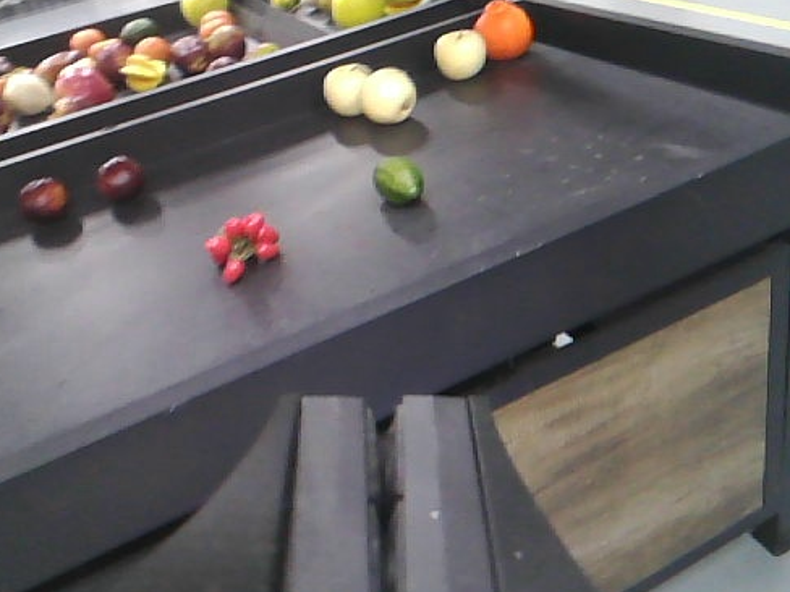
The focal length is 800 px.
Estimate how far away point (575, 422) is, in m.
0.918
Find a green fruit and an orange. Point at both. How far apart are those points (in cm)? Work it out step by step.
Green fruit: pixel (397, 173), depth ≈ 94.8 cm
Orange: pixel (505, 26), depth ≈ 131.1 cm
Gap across the image ≈ 32.8 cm
Depth gap = 131.1 - 94.8 = 36.3 cm
Total distance = √(gap across the image² + depth gap²) = √(32.8² + 36.3²) = 48.9 cm
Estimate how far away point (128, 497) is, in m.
0.621
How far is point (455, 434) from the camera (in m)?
0.106
